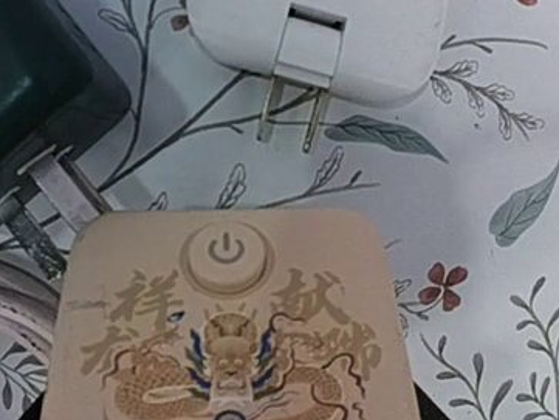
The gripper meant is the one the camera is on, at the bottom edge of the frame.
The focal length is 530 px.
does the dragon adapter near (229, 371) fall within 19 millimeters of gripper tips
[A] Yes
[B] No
B
